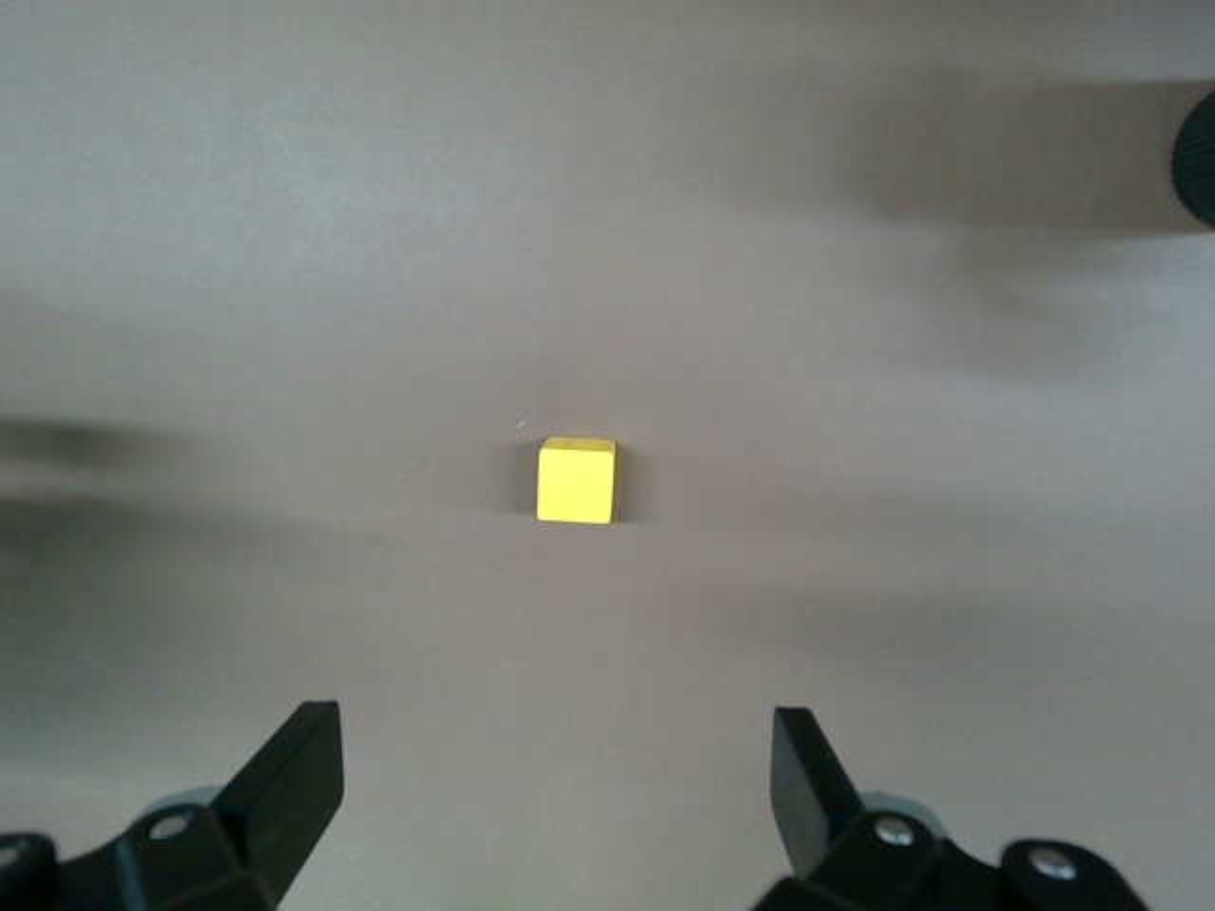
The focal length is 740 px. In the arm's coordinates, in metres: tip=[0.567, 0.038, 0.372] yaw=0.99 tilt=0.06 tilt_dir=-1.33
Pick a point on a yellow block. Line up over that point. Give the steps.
Yellow block: at (576, 479)
Spot straight below the gripper: (612, 469)
Offset right in the image ~ -0.024 m
Offset up in the image ~ -0.006 m
Image right, in the arm's axes = (cos(yaw), sin(yaw)) = (cos(0.99), sin(0.99)) = (0.549, 0.836)
Image up, in the arm's axes = (-sin(yaw), cos(yaw)) = (-0.836, 0.549)
Move = offset right * image right + offset up * image up = -0.024 * (0.549, 0.836) + (-0.006) * (-0.836, 0.549) = (-0.008, -0.023) m
Goal = tip + move = (0.567, 0.038) + (-0.008, -0.023) = (0.559, 0.015) m
Distance to move = sqrt((-0.008)**2 + (-0.023)**2) = 0.024 m
Lined up already (within 0.02 m)? 0.024 >= 0.02, so no
